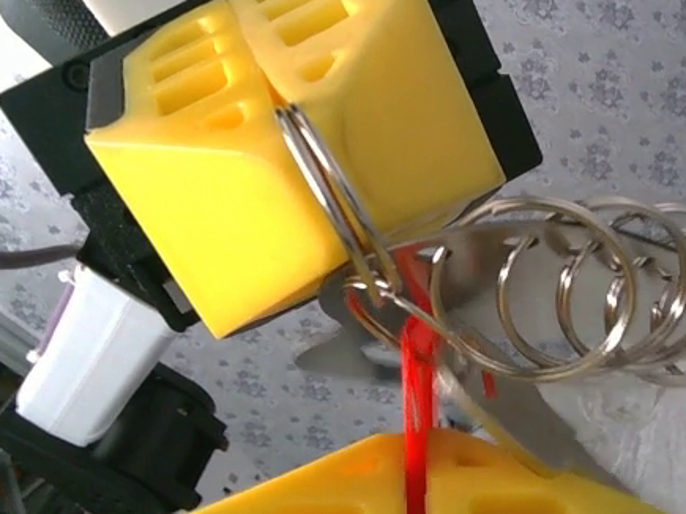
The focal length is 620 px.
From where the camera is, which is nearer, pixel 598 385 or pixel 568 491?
pixel 568 491

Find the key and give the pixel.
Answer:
(410,385)

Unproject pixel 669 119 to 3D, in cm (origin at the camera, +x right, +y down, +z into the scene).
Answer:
(38.2, -16.1, 67.7)

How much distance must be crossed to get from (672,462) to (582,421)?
12.3cm

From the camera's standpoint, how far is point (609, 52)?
25.43 inches

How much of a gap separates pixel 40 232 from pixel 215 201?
75.3 centimetres

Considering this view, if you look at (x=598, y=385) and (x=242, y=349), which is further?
(x=242, y=349)

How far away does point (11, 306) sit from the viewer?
789mm

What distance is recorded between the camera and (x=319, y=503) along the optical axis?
7.3cm

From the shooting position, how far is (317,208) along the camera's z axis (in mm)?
66

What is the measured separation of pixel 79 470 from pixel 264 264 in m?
0.40

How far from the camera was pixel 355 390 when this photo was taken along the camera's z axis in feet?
2.77

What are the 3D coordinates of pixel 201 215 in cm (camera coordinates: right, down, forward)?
(-1.7, -0.5, 7.6)

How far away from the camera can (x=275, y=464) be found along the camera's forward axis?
901mm

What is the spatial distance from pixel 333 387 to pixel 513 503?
0.79m

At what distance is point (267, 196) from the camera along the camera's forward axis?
0.221 ft

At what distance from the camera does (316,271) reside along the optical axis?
0.07 m

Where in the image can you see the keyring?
[325,185]

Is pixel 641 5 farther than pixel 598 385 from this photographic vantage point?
No
